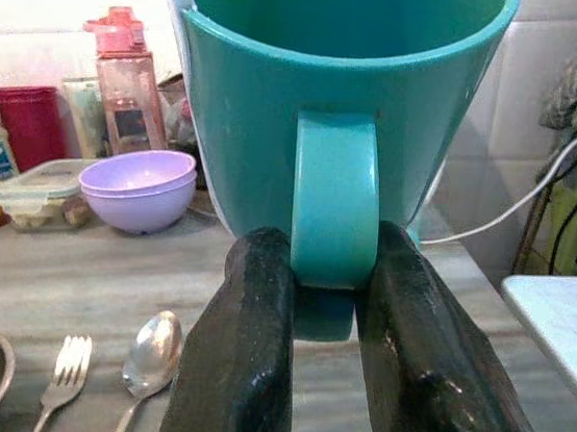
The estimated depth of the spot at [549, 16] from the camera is 0.700m.
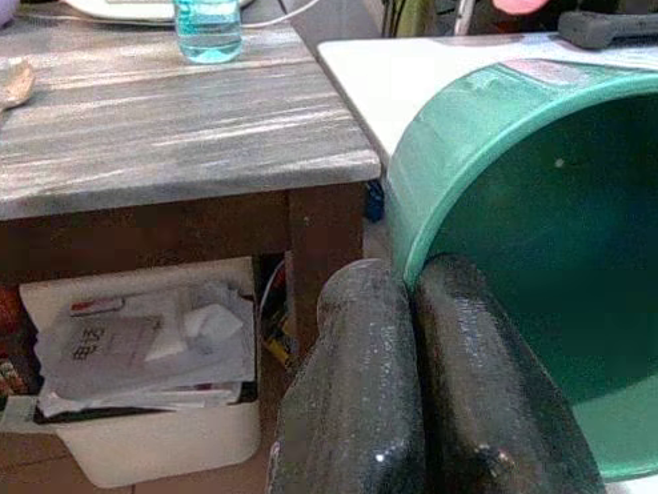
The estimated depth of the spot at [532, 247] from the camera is 0.160m.
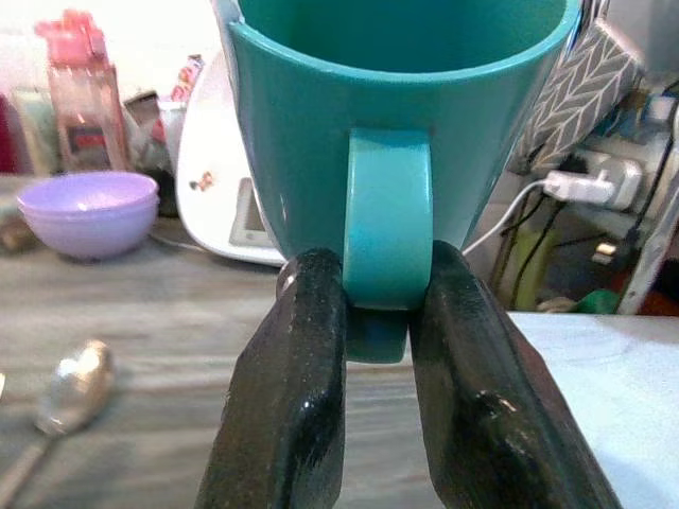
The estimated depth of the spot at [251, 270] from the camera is 0.501m.
